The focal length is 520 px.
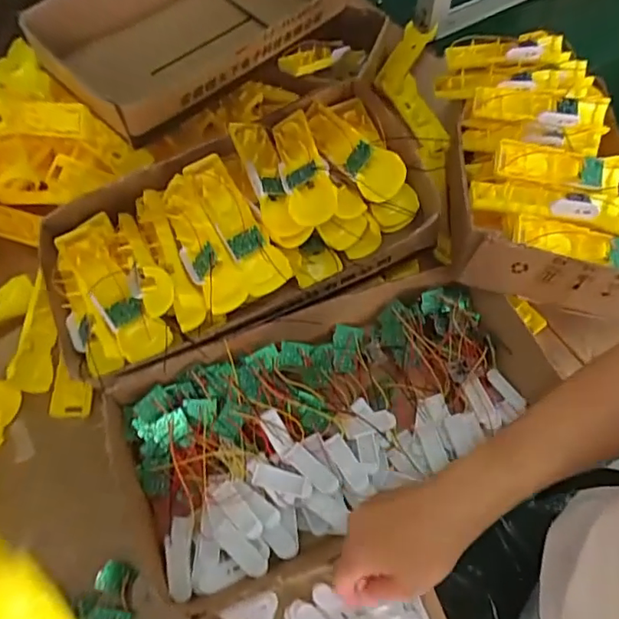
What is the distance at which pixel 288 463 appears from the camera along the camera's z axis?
51.8 centimetres

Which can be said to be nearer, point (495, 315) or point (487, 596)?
point (487, 596)

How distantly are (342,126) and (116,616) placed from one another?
1.777 feet

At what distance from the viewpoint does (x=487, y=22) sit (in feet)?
2.827

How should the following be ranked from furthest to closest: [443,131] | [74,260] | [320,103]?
1. [443,131]
2. [320,103]
3. [74,260]

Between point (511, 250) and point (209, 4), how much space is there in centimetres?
54.7

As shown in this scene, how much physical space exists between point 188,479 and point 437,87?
0.551m

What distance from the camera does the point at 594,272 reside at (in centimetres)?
52.2

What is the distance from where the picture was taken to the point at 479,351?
0.574m

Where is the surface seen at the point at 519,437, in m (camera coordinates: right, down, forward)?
(0.147, 0.090, 0.365)

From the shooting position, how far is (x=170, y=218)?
1.815 ft

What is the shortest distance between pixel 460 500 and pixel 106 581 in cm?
34.2

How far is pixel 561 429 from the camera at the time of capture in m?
0.351

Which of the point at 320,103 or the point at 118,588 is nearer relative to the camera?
the point at 118,588

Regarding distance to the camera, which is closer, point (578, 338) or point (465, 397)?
point (465, 397)

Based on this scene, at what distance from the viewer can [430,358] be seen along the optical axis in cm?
58.3

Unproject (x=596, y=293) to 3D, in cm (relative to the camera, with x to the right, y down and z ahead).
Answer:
(30.0, -1.6, 54.7)

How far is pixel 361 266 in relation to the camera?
54.8cm

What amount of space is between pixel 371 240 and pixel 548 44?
38.1cm

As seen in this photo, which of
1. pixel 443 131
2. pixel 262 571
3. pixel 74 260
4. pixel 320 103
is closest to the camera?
pixel 262 571

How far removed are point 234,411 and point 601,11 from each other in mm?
947

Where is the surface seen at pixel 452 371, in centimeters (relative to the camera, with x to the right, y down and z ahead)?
(15.7, 6.8, 57.6)

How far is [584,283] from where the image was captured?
53.5 cm
